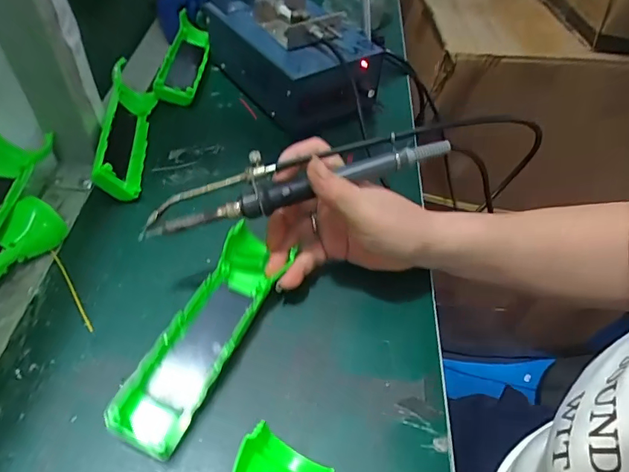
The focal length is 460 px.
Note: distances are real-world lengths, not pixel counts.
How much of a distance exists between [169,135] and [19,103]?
163 mm

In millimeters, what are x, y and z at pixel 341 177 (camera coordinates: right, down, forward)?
(18, -38, 300)

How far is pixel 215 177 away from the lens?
437 mm

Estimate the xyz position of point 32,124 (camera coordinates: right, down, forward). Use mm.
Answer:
(-243, -96, 395)

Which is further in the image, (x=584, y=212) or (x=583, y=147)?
(x=583, y=147)

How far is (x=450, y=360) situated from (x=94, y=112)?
1.01 metres

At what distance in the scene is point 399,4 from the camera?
85.5 centimetres

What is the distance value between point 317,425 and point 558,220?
24.5 centimetres

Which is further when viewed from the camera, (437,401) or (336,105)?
(336,105)

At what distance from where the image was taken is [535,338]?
1.00 meters

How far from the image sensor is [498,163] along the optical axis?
561 mm

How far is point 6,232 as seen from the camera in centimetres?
34.2

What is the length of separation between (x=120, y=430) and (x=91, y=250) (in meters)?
0.16

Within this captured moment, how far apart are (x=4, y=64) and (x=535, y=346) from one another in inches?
41.96

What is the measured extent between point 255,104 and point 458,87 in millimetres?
269

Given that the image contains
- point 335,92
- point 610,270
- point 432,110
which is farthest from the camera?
point 432,110

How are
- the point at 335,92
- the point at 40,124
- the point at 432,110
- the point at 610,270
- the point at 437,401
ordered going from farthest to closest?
the point at 432,110 → the point at 335,92 → the point at 40,124 → the point at 610,270 → the point at 437,401

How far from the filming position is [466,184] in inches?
27.95

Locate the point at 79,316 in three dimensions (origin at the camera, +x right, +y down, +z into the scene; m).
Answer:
(-0.169, 0.058, 0.330)

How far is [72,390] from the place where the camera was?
299 mm

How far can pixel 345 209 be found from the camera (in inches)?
11.57

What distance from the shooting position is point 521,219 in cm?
36.3

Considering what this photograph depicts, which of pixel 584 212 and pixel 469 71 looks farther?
pixel 469 71
